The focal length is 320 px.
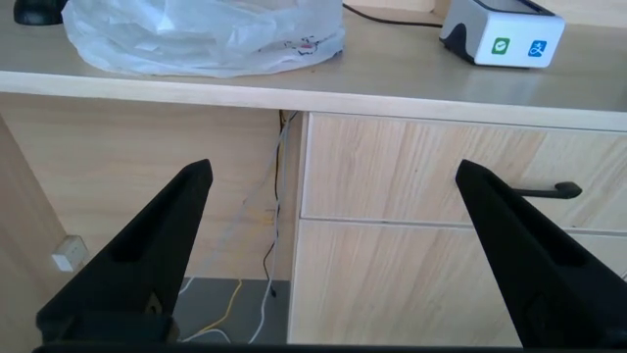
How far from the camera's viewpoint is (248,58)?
0.261m

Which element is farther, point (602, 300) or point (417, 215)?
point (417, 215)

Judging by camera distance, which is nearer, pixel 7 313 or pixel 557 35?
pixel 557 35

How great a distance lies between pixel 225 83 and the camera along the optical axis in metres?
0.257

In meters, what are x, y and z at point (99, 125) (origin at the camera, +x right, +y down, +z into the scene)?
(-0.536, -0.147, 0.788)

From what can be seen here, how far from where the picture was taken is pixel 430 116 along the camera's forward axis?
0.862ft

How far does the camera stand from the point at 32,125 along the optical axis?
783mm

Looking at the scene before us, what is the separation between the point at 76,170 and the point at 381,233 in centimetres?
90.6

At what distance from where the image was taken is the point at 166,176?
2.924 ft

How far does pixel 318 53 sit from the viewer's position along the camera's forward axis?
12.31 inches

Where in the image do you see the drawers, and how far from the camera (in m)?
[442,168], 0.301 m

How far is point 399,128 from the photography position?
0.272 metres

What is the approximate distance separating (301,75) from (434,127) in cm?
12.5

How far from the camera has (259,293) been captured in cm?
111.5

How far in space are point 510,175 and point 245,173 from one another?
687 millimetres

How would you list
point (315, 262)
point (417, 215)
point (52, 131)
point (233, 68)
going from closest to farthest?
point (233, 68)
point (417, 215)
point (315, 262)
point (52, 131)

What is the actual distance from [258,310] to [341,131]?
962mm

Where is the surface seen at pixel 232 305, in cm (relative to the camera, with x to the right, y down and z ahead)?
(-27.3, 42.3, 108.9)
